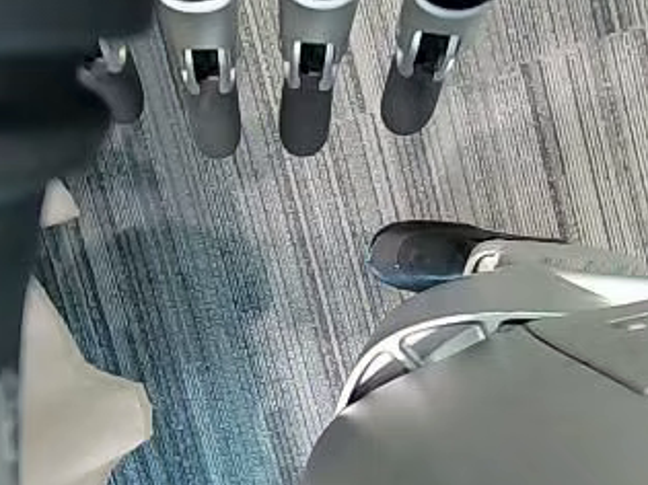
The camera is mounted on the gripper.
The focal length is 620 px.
Estimate the true distance between the point at (165, 1) and the point at (622, 44).
~64.2 centimeters
Any idea how far the point at (262, 190) is from the point at (233, 333)?
~16.6 centimeters
How far does the point at (521, 175) lie from the point of view of this shot?
~67.5 centimeters
I wonder if the point at (622, 44) is further away from the camera than the point at (418, 231).
yes
How far away from the viewer does the point at (233, 333) sit?
~69.7 centimeters
What's the camera depth reading for the point at (348, 151)?
~67.3 centimeters
